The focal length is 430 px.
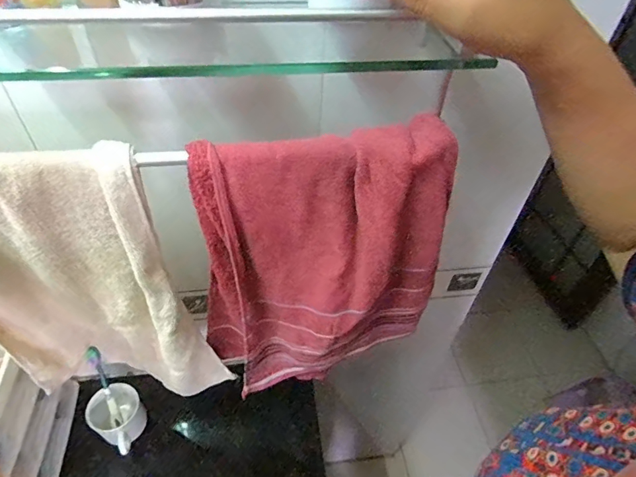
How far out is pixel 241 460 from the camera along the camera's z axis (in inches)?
28.73

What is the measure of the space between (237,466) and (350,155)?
608 mm

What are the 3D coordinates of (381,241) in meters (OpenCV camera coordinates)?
(0.058, 0.003, 0.393)

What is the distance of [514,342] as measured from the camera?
5.265 feet

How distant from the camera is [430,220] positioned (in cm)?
40.8

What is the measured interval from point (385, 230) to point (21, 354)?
0.489 metres

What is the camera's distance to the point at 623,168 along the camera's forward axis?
1.038 feet

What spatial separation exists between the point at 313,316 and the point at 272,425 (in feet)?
1.228

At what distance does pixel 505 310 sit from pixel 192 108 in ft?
4.922

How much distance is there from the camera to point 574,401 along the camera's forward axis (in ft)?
4.976

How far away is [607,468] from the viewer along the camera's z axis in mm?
254

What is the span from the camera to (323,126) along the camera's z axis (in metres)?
0.471

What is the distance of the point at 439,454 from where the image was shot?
1.496 m

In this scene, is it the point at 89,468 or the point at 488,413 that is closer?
the point at 89,468

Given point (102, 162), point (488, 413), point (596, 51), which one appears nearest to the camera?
point (596, 51)

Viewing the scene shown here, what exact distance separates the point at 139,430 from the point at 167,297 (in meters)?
0.428

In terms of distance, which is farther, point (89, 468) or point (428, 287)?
point (89, 468)

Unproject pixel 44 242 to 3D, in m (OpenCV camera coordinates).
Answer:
(-0.244, 0.003, 0.383)

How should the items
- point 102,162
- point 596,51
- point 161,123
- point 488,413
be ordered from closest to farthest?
point 596,51 < point 102,162 < point 161,123 < point 488,413

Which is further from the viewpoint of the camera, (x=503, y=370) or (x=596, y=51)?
(x=503, y=370)

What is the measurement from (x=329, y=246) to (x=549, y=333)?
4.890 feet

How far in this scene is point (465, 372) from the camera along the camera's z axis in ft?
5.208

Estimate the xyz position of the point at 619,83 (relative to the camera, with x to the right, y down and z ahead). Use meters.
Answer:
(0.202, -0.104, 0.287)
